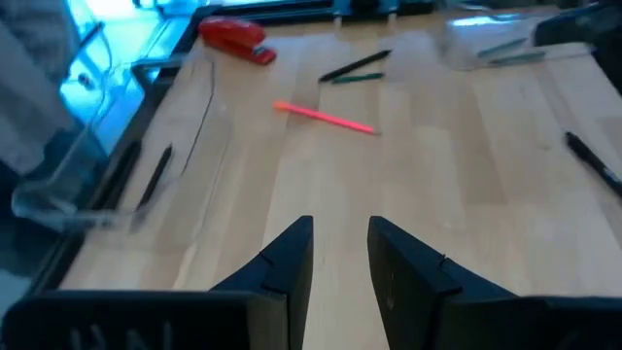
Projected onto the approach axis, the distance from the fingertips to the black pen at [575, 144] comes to 29 cm.
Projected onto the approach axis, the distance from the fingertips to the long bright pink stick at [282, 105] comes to 42 cm.
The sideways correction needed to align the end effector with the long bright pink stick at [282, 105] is 6 cm to the left.
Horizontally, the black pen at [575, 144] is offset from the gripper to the right.
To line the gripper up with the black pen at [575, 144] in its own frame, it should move 32 cm to the right and 4 cm down.
